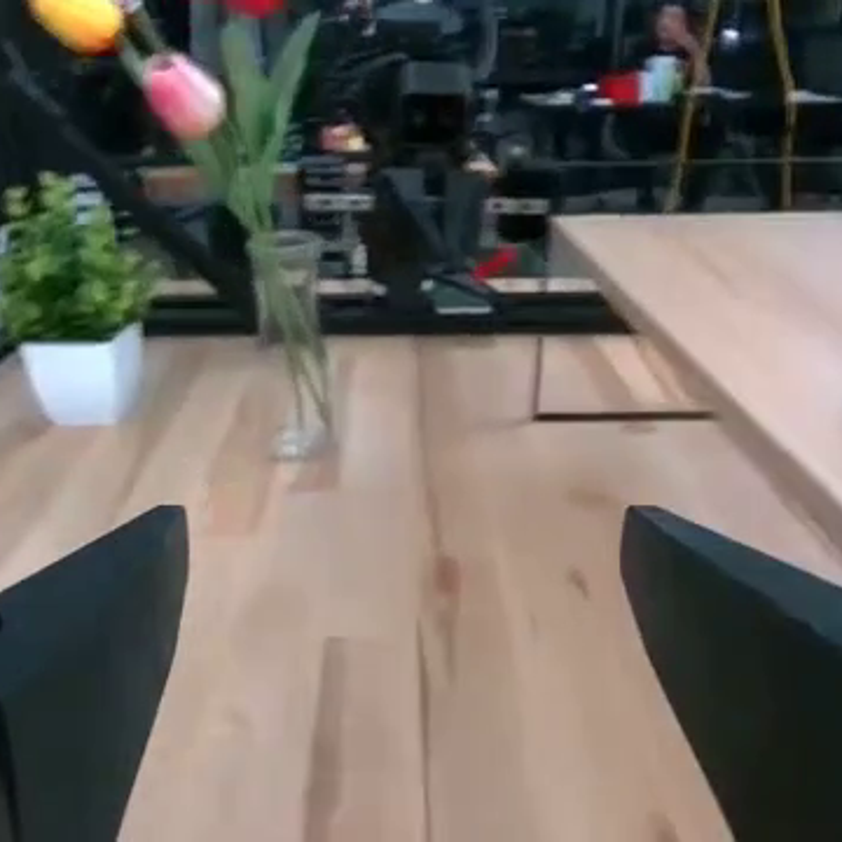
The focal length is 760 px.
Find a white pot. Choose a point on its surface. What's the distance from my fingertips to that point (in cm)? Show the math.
Where the fingertips would meet: at (427, 544), depth: about 10.9 cm
White pot: at (85, 373), depth: about 53.5 cm
Forward = object depth - fingertip depth = 53.5 - 10.9 = 42.6 cm
Right of the fingertips: about -19.9 cm
Down from the fingertips: about -4.8 cm
Straight-line distance = sqrt(forward^2 + right^2 + down^2) = sqrt(42.6^2 + (-19.9)^2 + (-4.8)^2) = 47.3 cm
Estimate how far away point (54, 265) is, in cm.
48.9
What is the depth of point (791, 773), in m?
0.074
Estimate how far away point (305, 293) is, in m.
0.480
